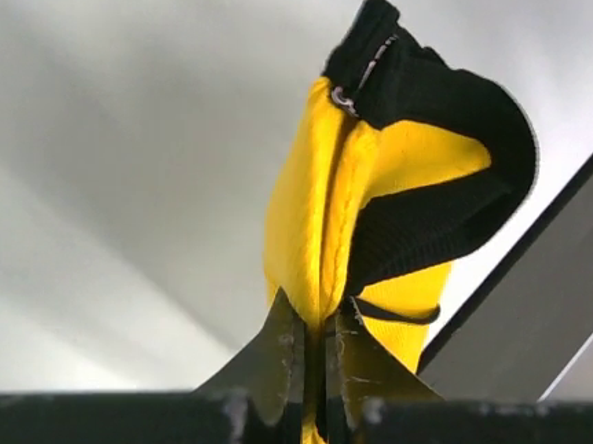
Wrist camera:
The spot at 95,294 is at a depth of 23.1 cm.
The distance separating the spot at 420,176 and the spot at 95,294 is roughly 15.0 cm.
The distance from the camera to the spot at 98,204 is 22.2 cm.
